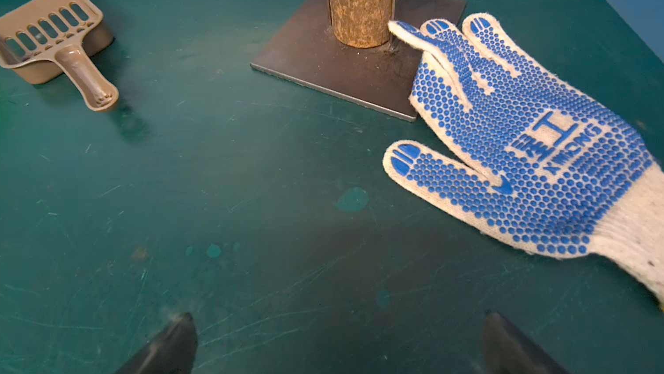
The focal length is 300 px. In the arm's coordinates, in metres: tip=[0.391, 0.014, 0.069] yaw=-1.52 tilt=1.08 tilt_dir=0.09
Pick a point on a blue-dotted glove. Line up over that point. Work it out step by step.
Blue-dotted glove: pixel (558, 184)
Going straight down, the gripper lands at: (340, 359)
Gap right in the picture ≈ 0.128 m
Gap up in the picture ≈ 0.081 m
Picture right, in the arm's axes = (cos(yaw), sin(yaw)) = (cos(-1.52), sin(-1.52)) = (0.051, -0.999)
Picture up, in the arm's axes = (-sin(yaw), cos(yaw)) = (0.999, 0.051)
Move = gap right · picture right + gap up · picture up = 0.128 · (0.051, -0.999) + 0.081 · (0.999, 0.051) = (0.087, -0.124) m
Goal = tip + move = (0.391, 0.014) + (0.087, -0.124) = (0.478, -0.110) m
Distance to move = √(0.087² + (-0.124)²) = 0.151 m
Already lined up (within 0.02 m)? 0.151 ≥ 0.02, so no
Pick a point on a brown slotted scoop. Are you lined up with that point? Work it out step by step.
Brown slotted scoop: pixel (48, 37)
Going straight down, the gripper lands at: (340, 359)
Gap right in the picture ≈ -0.285 m
Gap up in the picture ≈ 0.253 m
Picture right, in the arm's axes = (cos(yaw), sin(yaw)) = (cos(-1.52), sin(-1.52)) = (0.051, -0.999)
Picture up, in the arm's axes = (-sin(yaw), cos(yaw)) = (0.999, 0.051)
Move = gap right · picture right + gap up · picture up = -0.285 · (0.051, -0.999) + 0.253 · (0.999, 0.051) = (0.238, 0.298) m
Goal = tip + move = (0.391, 0.014) + (0.238, 0.298) = (0.629, 0.312) m
Distance to move = √(0.238² + 0.298²) = 0.381 m
Lined up (within 0.02 m)? 0.381 ≥ 0.02, so no
